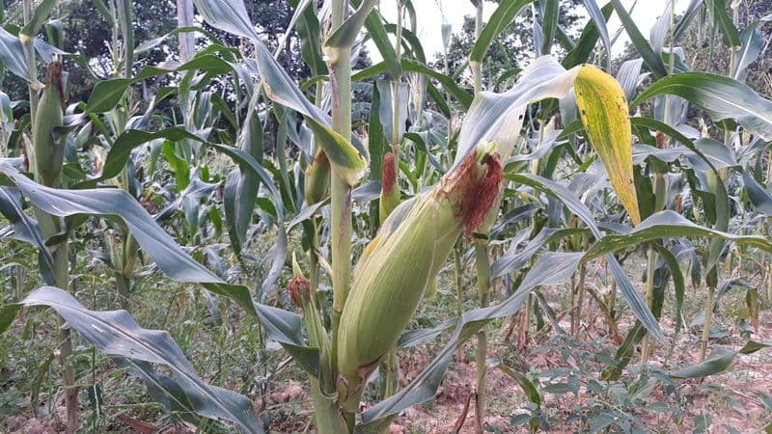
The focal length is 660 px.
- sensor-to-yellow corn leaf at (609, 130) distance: 601 mm
